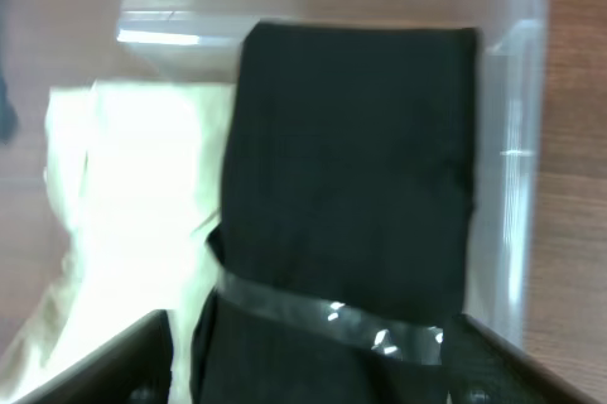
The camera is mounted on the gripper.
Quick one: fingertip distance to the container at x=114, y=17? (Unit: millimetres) 310 mm
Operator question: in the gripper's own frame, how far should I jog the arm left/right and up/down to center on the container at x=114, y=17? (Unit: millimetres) 157 mm left, then 56 mm up
